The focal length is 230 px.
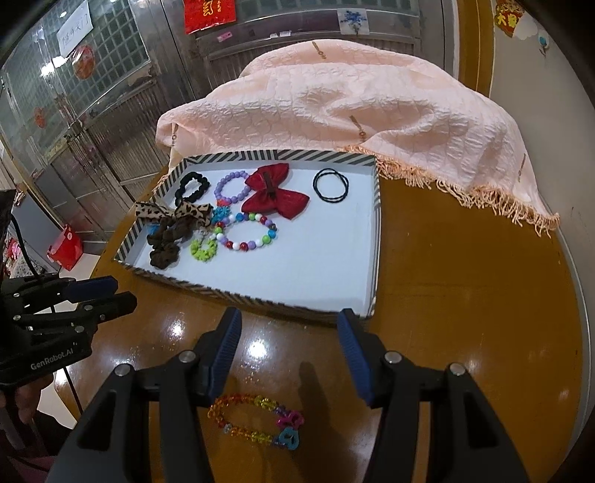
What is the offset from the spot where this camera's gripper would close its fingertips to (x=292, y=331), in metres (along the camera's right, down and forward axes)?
(0.003, 0.036, 0.075)

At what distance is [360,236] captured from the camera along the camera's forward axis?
25.0cm

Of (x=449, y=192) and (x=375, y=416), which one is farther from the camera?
(x=449, y=192)

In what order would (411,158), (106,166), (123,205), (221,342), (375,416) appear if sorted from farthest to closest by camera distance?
1. (123,205)
2. (106,166)
3. (411,158)
4. (375,416)
5. (221,342)

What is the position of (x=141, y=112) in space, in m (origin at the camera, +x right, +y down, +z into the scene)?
(-0.593, -0.575, 0.645)

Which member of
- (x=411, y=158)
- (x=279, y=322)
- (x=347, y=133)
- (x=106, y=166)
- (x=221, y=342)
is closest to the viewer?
(x=221, y=342)

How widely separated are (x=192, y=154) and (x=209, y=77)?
0.40 metres

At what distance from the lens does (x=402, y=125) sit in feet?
0.93

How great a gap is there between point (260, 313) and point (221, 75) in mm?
712

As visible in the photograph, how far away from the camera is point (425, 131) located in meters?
0.25

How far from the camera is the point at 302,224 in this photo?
27.2 centimetres

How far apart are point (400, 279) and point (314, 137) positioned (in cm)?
28.5

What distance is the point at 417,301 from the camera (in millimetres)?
197

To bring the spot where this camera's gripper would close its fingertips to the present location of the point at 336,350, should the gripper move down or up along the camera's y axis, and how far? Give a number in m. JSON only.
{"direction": "down", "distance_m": 0.049}

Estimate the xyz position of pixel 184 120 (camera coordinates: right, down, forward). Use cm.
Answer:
(-21.6, -28.0, 38.3)

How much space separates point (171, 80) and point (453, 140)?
0.83m

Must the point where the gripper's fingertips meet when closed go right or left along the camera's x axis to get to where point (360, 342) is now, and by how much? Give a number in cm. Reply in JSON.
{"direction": "right", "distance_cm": 2.9}

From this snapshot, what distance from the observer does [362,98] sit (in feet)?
0.95

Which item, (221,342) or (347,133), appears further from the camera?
(347,133)

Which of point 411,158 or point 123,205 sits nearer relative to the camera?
point 411,158

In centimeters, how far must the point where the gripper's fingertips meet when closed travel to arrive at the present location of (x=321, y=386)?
9.2

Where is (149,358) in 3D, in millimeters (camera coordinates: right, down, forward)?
(-157, 119, 205)

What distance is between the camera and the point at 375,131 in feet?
1.08

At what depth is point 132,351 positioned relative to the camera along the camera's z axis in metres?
0.21

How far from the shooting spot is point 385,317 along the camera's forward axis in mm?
196

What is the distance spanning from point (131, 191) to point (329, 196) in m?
1.28

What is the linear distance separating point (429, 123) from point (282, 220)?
0.842ft
